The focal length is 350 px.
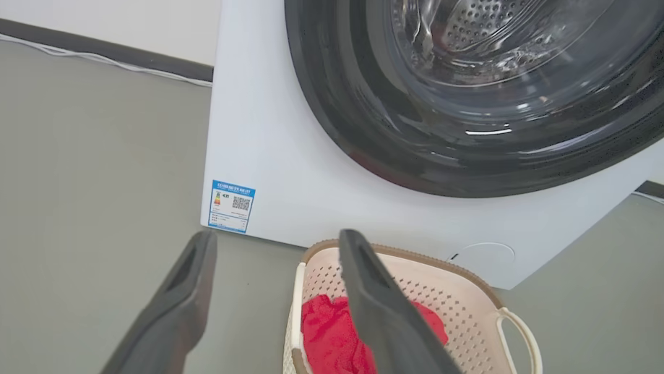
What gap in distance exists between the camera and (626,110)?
0.48 metres

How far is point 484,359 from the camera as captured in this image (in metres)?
0.53

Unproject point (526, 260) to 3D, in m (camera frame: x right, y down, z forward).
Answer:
(0.354, 0.137, 0.697)

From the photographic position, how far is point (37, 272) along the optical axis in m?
0.50

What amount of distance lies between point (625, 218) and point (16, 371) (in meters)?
1.58

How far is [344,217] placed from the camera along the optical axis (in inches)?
25.35

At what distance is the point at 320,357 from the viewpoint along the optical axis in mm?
534

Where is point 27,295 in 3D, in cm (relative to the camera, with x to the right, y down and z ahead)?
(-45.7, 16.1, 46.4)

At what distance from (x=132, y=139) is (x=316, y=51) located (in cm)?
56.7

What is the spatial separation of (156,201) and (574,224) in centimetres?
75.1

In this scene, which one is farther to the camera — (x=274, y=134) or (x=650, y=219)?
(x=650, y=219)

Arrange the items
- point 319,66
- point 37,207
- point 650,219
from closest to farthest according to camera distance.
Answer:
point 319,66 < point 37,207 < point 650,219

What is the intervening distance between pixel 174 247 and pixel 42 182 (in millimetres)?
294

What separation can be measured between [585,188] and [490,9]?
30.4 cm

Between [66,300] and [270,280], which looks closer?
[66,300]

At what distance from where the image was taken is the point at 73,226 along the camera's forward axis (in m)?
0.57

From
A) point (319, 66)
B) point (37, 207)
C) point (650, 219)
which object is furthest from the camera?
point (650, 219)

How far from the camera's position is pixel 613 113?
1.592 feet

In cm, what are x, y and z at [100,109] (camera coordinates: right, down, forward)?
(-57.2, -19.6, 83.0)

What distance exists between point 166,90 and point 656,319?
140.5 cm

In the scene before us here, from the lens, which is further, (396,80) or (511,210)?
(511,210)

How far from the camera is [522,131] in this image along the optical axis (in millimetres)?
523

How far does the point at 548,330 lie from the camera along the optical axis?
30.56 inches
